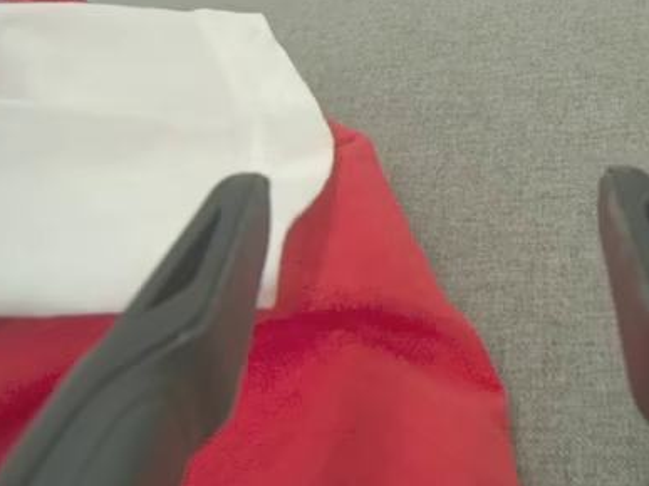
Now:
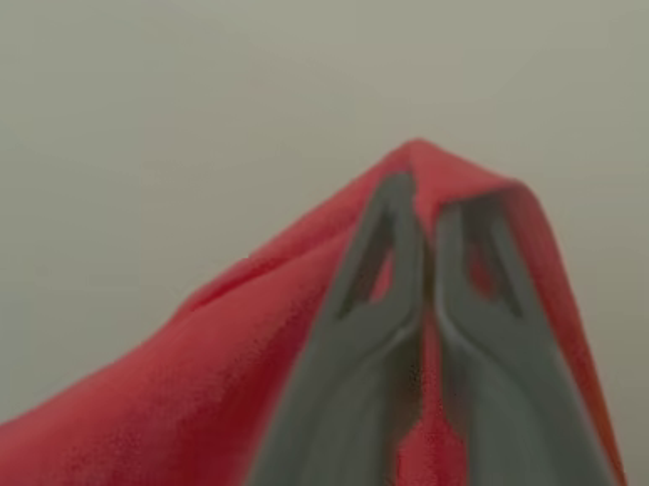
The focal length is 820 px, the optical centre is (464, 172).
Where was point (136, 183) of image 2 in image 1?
out of view
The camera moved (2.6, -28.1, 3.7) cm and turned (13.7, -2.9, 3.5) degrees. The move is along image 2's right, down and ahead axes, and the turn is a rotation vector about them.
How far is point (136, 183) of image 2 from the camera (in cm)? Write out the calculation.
Same point in image 1: out of view, so can't triangulate
Depth ≈ 43.8 cm
